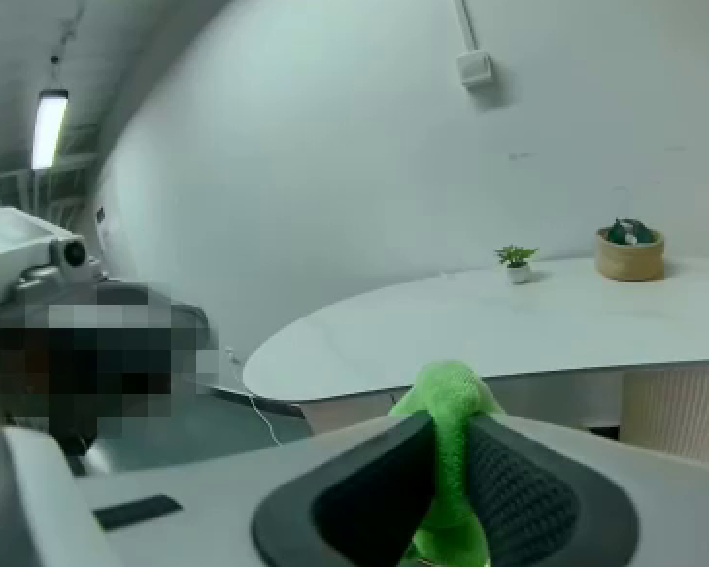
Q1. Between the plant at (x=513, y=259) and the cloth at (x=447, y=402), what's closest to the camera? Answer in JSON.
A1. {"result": "cloth"}

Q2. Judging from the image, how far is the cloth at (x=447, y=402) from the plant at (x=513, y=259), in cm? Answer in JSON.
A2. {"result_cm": 63.0}

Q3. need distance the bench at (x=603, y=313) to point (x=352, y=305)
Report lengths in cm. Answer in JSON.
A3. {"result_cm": 68.1}

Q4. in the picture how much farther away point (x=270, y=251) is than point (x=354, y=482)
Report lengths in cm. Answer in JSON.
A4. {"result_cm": 130.6}

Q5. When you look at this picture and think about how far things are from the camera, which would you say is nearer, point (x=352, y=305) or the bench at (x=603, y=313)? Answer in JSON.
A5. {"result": "bench at (x=603, y=313)"}

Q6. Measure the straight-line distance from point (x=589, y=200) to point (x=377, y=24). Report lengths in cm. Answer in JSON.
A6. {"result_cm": 87.6}

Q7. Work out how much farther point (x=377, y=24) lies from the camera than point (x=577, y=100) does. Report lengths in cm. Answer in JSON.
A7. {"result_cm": 24.4}

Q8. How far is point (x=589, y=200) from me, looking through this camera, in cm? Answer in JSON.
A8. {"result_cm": 59.6}

